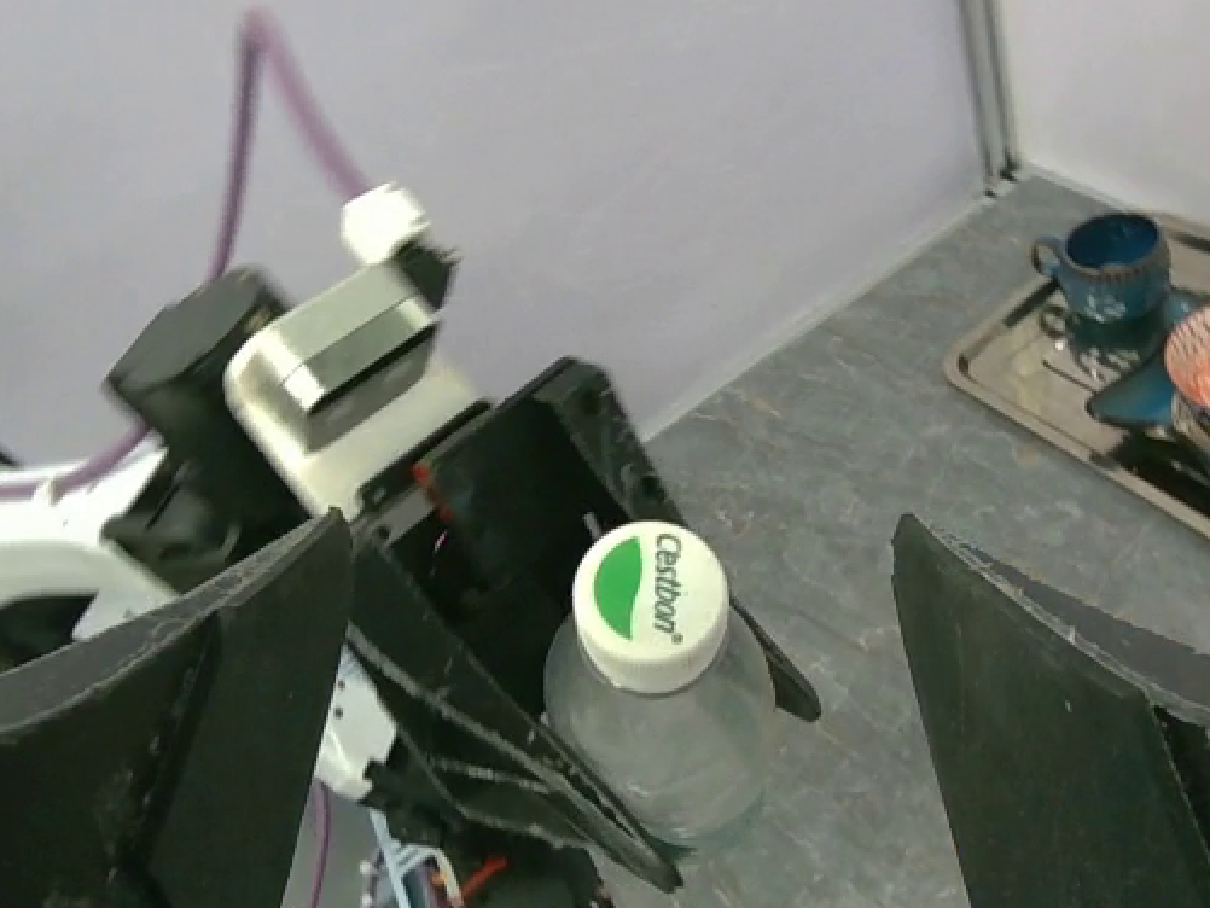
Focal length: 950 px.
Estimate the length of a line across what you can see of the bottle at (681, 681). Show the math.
True size ≈ 5.7 cm
Edge pixels: (562, 738), (758, 645)
Size in the image = √((758 − 562)² + (738 − 645)²) = 217 px
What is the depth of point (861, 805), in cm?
60.3
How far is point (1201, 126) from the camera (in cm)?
78.0
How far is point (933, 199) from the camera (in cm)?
101.8
